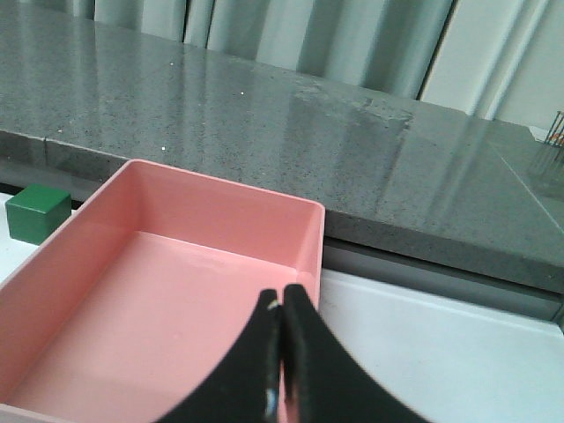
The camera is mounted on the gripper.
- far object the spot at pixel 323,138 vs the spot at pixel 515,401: the spot at pixel 323,138
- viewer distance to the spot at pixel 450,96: 43.3 inches
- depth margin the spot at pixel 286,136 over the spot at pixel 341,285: 6.0 inches
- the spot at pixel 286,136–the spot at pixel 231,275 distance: 11.1 inches
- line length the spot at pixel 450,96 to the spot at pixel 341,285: 29.2 inches
